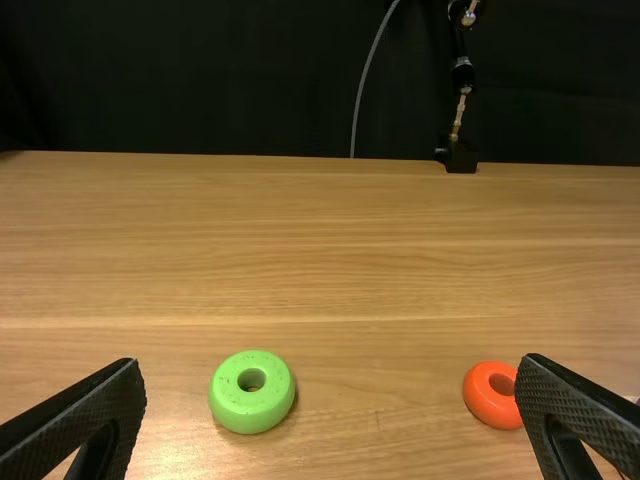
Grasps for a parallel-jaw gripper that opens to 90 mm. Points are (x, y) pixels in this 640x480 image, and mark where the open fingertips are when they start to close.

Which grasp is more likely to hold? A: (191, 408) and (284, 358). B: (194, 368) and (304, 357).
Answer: A

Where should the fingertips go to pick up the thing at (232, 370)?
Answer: [[191, 406], [310, 391]]

